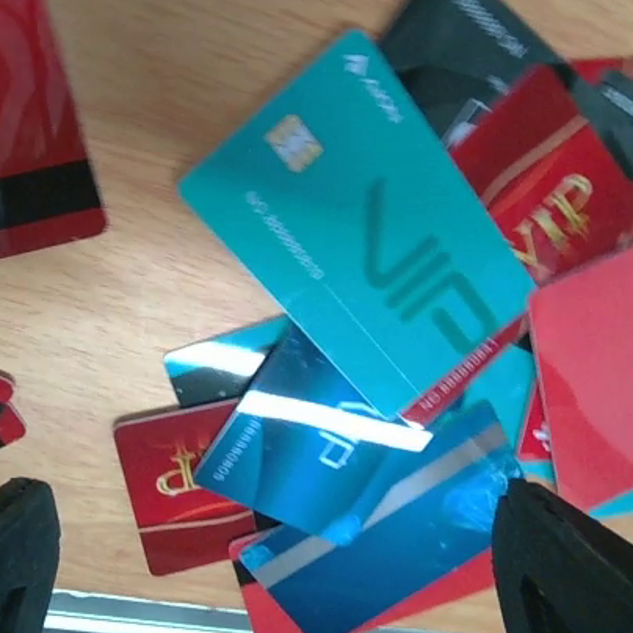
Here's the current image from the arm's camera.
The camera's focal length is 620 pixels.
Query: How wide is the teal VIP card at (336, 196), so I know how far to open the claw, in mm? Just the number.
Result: 54
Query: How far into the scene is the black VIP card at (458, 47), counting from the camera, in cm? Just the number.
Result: 13.9
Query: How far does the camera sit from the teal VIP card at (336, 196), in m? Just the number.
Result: 0.145
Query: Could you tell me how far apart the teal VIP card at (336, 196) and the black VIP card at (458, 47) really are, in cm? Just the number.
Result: 4.3
